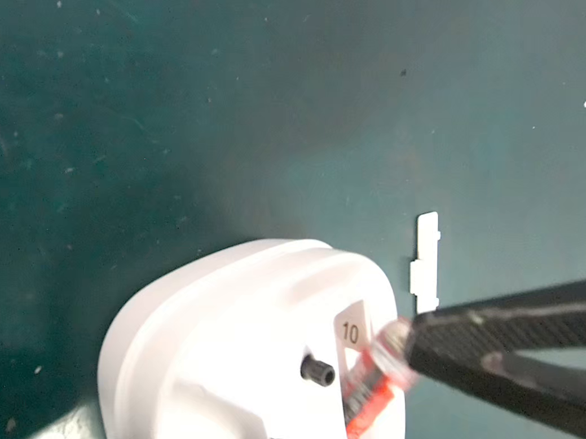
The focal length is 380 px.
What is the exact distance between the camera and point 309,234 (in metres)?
0.152

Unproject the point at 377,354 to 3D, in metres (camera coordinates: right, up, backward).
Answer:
(0.023, -0.037, -0.115)

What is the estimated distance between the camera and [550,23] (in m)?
0.299

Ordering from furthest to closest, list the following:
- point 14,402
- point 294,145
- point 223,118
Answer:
point 294,145, point 223,118, point 14,402

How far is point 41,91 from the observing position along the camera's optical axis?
0.082m

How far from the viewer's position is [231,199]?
0.125 metres

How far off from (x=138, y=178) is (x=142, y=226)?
0.51 inches

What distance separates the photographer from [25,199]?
79mm

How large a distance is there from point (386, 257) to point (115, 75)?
0.450ft

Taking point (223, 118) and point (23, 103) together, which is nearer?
point (23, 103)

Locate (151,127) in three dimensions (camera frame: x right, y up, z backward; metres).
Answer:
(-0.040, 0.025, -0.103)

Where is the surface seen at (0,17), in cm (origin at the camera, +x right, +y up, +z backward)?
(-6.6, 4.4, -7.5)

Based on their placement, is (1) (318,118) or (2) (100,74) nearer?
(2) (100,74)

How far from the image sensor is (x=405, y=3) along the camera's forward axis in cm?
18.9

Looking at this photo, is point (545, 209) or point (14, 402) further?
point (545, 209)

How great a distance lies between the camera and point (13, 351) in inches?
3.03

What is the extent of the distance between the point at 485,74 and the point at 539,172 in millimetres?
94

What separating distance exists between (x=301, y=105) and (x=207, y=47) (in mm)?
42

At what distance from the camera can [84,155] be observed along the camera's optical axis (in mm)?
89

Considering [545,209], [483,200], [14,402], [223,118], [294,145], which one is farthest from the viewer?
[545,209]

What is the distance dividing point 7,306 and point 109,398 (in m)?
0.033

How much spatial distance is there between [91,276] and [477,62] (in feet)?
0.732

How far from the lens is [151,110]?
0.103 metres
